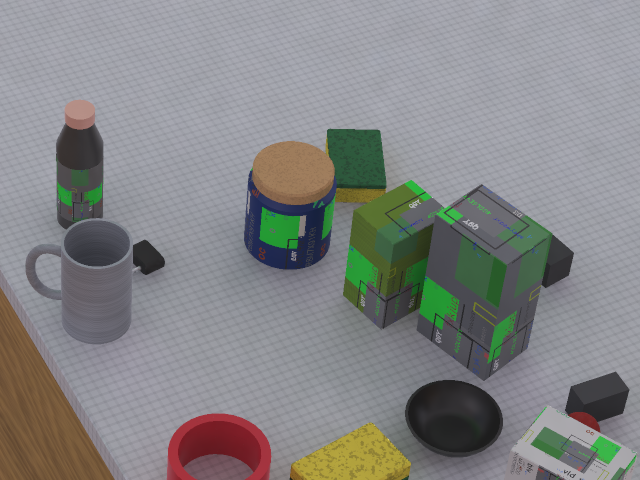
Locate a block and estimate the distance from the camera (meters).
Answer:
(599, 397), 2.027 meters

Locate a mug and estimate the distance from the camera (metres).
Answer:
(91, 279), 2.008 metres

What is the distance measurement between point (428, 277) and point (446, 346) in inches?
3.11

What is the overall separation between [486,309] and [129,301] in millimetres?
348

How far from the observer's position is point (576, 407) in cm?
203.5

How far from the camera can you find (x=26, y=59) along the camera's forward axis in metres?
2.37

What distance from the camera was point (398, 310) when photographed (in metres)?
2.12

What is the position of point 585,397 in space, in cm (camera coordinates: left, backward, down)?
(-25.5, -202.5, 15.1)

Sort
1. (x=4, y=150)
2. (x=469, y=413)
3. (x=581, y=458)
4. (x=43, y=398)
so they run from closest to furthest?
(x=581, y=458) → (x=469, y=413) → (x=4, y=150) → (x=43, y=398)

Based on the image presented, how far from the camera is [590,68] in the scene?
2.44 meters

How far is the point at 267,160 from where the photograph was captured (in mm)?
2123

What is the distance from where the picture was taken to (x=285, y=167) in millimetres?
2118

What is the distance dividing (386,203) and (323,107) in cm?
30.8

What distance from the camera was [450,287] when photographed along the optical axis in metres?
2.04

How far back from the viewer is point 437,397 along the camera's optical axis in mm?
2039

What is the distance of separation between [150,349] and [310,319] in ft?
0.54

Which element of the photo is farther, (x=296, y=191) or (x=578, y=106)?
(x=578, y=106)

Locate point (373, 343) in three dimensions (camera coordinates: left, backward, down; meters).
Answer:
(-0.053, -2.102, 0.103)

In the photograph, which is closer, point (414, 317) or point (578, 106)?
point (414, 317)
